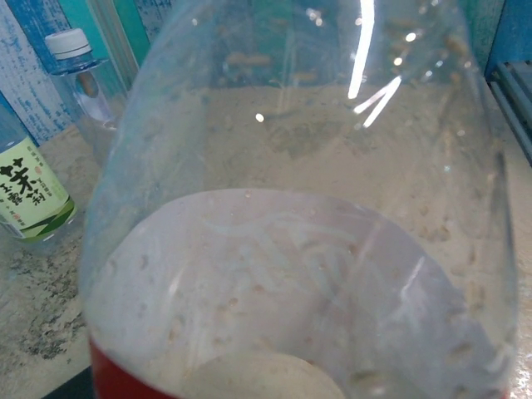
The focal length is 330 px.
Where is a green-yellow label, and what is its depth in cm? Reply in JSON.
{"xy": [37, 205], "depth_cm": 30.2}
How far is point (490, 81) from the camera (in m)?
0.536
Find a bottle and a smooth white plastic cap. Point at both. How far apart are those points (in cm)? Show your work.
Bottle: pixel (89, 86), depth ≈ 30.1 cm
Smooth white plastic cap: pixel (69, 43), depth ≈ 28.0 cm
Offset across the image ≈ 3.1 cm
Depth offset = 30.1 − 28.0 = 2.1 cm
Distance = √(offset across the image² + depth offset²) = √(3.1² + 2.1²) = 3.7 cm
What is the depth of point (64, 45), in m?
0.279
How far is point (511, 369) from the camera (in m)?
0.194
